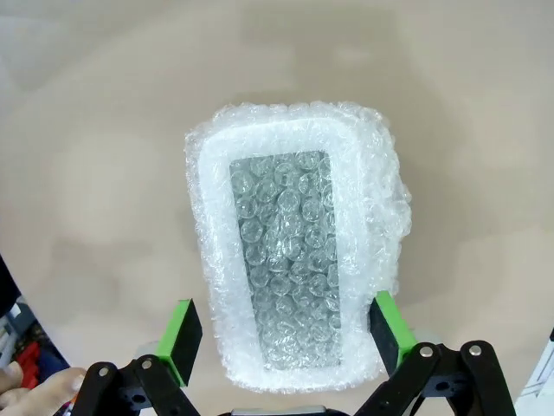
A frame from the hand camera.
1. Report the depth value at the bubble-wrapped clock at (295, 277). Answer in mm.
The camera is 136 millimetres from the bubble-wrapped clock at (295, 277).
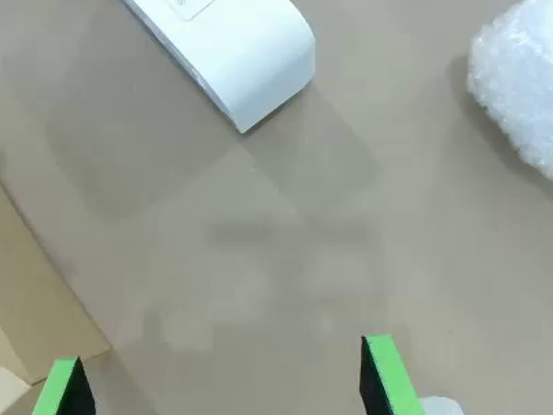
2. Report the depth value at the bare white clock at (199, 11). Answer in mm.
The camera is 190 millimetres from the bare white clock at (199, 11).
